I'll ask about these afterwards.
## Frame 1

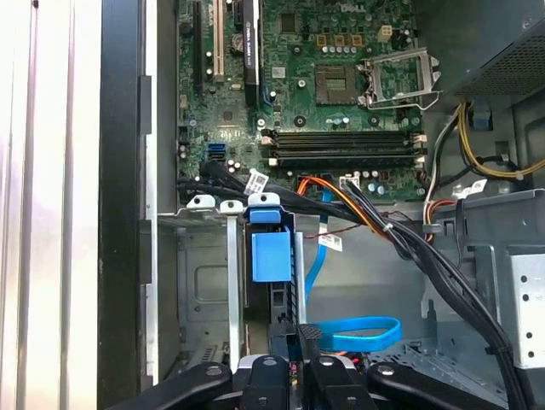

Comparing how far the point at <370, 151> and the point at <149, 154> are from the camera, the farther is the point at <370, 151>.
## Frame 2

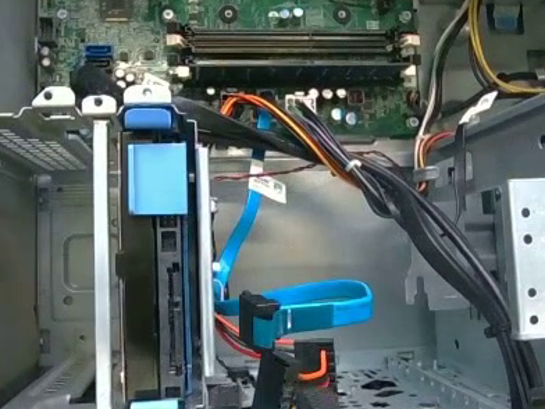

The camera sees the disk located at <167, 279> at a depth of 20.3 cm.
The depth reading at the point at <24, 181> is 31.3 cm.
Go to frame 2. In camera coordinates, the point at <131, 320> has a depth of 19.9 cm.
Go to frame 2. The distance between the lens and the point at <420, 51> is 38.0 cm.
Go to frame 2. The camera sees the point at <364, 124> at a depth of 36.3 cm.
